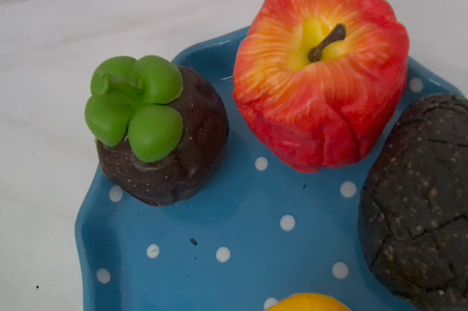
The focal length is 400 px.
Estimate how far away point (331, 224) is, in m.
0.19
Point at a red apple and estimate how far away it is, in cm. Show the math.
Location: (323, 54)
Edges: (248, 32), (392, 113)
Apparent span = √((392 − 248)² + (113 − 32)²) = 165 px
True span ≈ 6.2 cm
Distance = focal length × true span ÷ apparent span = 400 × 6.2 ÷ 165 = 15.0 cm
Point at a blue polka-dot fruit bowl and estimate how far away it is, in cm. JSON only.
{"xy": [187, 267], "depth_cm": 20.0}
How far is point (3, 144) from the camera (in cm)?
25.1
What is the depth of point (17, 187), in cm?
24.2
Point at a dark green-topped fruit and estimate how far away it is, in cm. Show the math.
Location: (155, 109)
Edges: (85, 108), (221, 153)
Apparent span = √((221 − 85)² + (153 − 108)²) = 143 px
True span ≈ 5.7 cm
Distance = focal length × true span ÷ apparent span = 400 × 5.7 ÷ 143 = 15.9 cm
